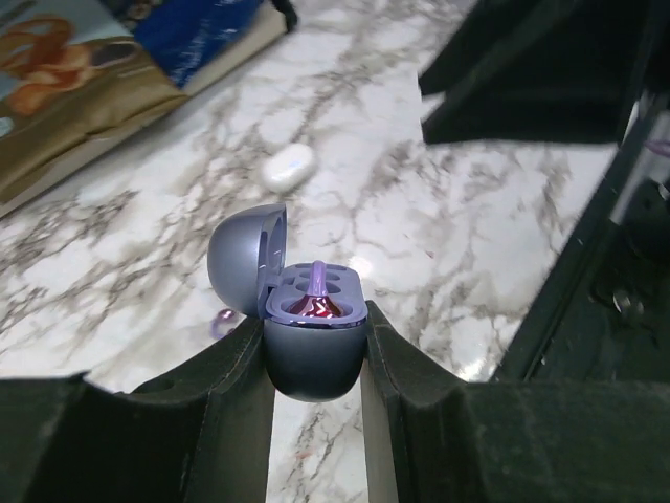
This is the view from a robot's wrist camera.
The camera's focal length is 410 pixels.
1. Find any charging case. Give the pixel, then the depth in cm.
<312, 362>, 8.9 cm
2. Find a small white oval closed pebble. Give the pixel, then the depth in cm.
<288, 166>, 41.9 cm
